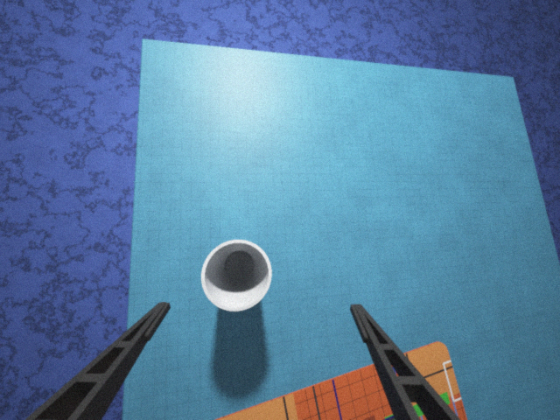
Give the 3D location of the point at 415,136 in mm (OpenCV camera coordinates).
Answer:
(244, -133, 382)

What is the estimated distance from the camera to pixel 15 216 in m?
0.796

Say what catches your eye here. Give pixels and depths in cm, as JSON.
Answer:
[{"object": "cup", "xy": [236, 275], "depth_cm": 28.9}]

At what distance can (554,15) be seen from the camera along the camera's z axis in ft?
5.075

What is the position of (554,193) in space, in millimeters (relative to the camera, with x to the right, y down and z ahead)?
(1642, -97, 1268)

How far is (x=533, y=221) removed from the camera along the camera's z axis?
1.299ft

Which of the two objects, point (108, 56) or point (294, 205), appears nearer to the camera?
point (294, 205)

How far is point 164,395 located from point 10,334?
95.6 cm

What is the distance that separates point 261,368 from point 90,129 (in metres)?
1.126

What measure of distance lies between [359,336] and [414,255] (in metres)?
0.154

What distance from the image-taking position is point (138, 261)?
27.6 centimetres

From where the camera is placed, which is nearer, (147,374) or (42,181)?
(147,374)

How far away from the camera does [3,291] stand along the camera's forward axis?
754 mm

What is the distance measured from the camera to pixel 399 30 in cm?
127.0

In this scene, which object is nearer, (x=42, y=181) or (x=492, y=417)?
(x=492, y=417)

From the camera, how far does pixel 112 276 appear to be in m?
0.818

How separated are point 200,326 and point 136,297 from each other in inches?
3.55

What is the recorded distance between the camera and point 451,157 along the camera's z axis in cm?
38.8
